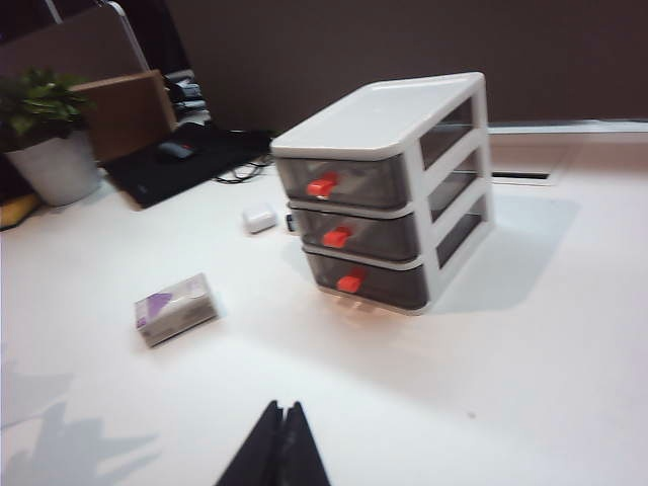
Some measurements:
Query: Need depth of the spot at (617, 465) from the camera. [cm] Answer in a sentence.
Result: The depth of the spot at (617, 465) is 25.7 cm.
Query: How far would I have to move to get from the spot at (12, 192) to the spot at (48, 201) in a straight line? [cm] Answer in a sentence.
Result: The vector from the spot at (12, 192) to the spot at (48, 201) has a length of 10.8 cm.
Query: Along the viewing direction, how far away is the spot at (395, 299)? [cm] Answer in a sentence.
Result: Seen from the camera, the spot at (395, 299) lies at a depth of 40.7 cm.
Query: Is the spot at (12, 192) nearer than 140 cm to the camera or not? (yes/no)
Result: yes
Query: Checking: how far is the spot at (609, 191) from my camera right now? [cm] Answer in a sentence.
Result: The spot at (609, 191) has a depth from the camera of 48.8 cm.
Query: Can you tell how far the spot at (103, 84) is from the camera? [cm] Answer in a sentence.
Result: The estimated depth of the spot at (103, 84) from the camera is 108.6 cm.
